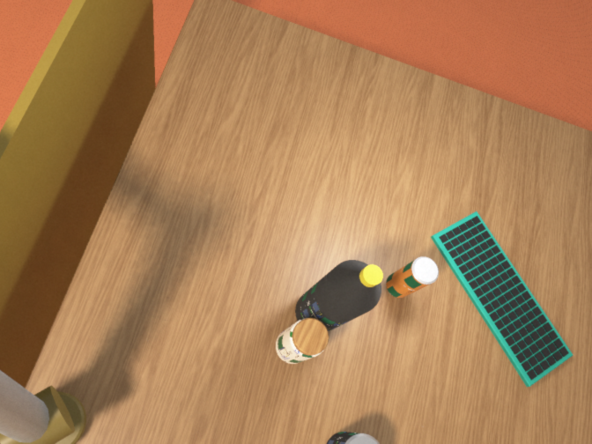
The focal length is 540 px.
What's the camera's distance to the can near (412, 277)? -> The camera is 1006 mm from the can near (412, 277).
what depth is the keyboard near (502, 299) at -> 1156 mm or so.
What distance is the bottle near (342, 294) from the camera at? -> Roughly 828 mm.
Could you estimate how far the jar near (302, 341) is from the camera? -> The camera is 891 mm from the jar near (302, 341).
